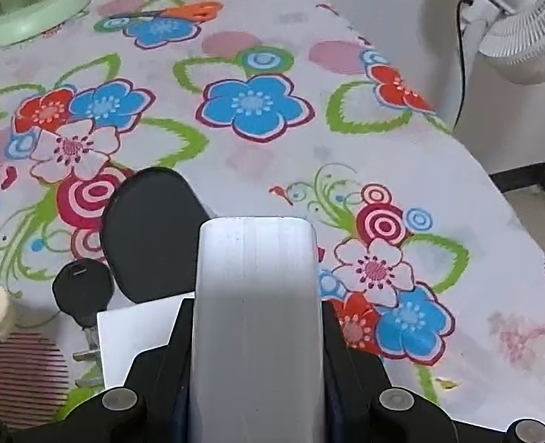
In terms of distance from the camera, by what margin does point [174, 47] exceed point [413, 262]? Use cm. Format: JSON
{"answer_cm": 16}
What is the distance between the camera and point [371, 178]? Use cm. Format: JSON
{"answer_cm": 26}
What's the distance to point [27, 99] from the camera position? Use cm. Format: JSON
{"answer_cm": 33}
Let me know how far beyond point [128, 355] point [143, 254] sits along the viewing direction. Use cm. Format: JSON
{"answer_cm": 4}
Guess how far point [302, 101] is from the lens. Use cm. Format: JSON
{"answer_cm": 31}
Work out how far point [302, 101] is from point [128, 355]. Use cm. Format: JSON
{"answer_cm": 22}
